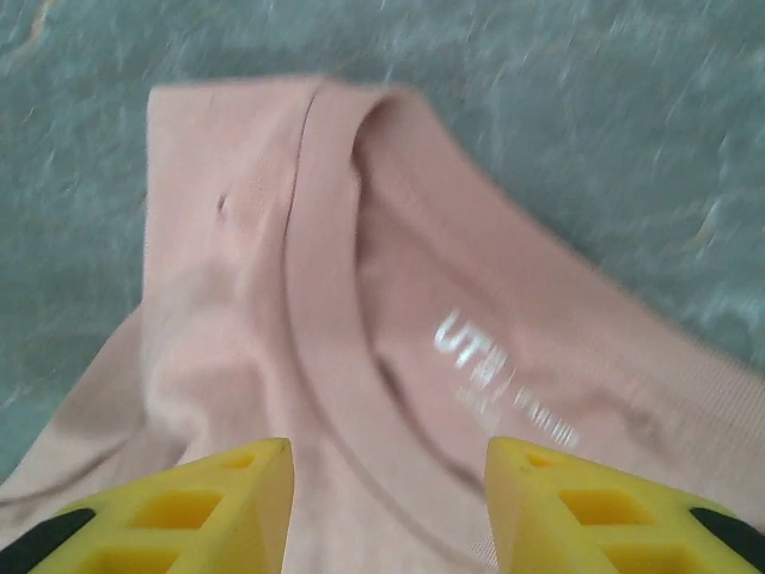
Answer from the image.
<question>Looking from the camera, where would a wedge on the collar located at [324, 311] stop it from drifting sideways into the white printed label located at [478, 354], left or right?</question>
<answer>Right</answer>
<question>If you stood facing the lens, would the collar located at [324, 311] be on your right compared to the white printed label located at [478, 354]?</question>
<answer>Yes</answer>
